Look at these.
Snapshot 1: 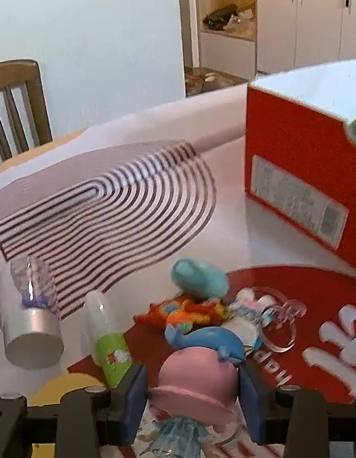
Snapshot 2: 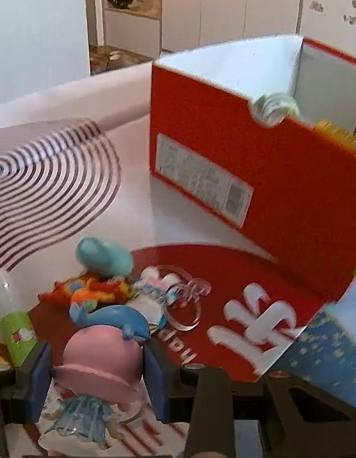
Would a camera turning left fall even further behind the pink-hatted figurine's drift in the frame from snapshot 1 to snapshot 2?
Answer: no
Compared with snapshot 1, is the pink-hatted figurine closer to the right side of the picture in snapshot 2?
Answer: no
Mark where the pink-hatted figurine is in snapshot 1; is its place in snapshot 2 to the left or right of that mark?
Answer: left
